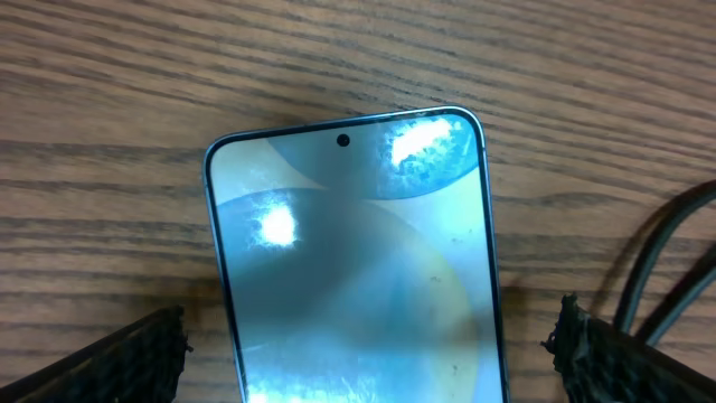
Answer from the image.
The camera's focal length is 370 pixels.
Are my finger tips less than 7.3 cm off from the phone at [349, 197]? (Y/N)
Answer:
Y.
